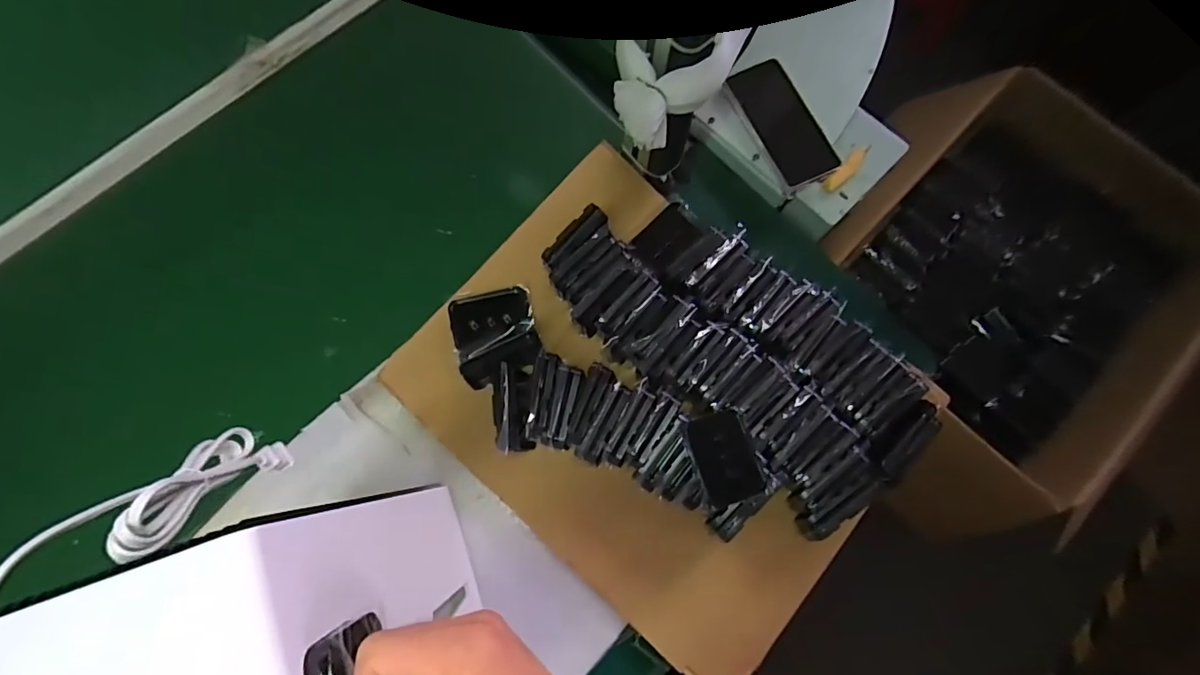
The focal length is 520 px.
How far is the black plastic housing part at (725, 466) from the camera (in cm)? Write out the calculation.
Edge pixels: (708, 413), (740, 502)
Real size parallel to the image plane ≈ 9.2 cm
Apparent size = √((740 − 708)² + (502 − 413)²) = 95 px
Depth = focal length × real size ÷ apparent size = 520 × 9.2 ÷ 95 = 50.4 cm
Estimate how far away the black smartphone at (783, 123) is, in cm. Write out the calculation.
Edge pixels: (749, 67), (817, 179)
Real size parallel to the image plane ≈ 15.6 cm
Apparent size = √((817 − 749)² + (179 − 67)²) = 131 px
Depth = focal length × real size ÷ apparent size = 520 × 15.6 ÷ 131 = 61.9 cm
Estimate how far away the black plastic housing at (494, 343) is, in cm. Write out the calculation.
Edge pixels: (461, 296), (482, 389)
Real size parallel to the image plane ≈ 10.0 cm
Apparent size = √((482 − 461)² + (389 − 296)²) = 95 px
Depth = focal length × real size ÷ apparent size = 520 × 10.0 ÷ 95 = 54.7 cm
